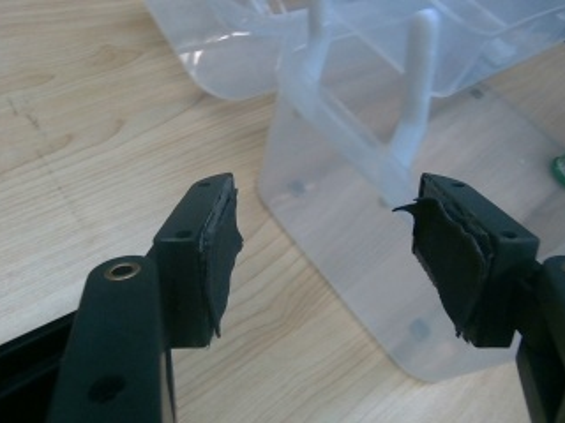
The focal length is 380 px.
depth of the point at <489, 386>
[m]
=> Close to 0.22 m.
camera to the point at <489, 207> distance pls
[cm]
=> It's roughly 9 cm from the lens.
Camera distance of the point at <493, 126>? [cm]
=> Looks like 36 cm.
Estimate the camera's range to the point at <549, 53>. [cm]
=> About 49 cm from the camera.
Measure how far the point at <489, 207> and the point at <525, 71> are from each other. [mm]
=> My estimate is 463 mm.
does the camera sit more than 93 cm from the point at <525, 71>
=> Nope
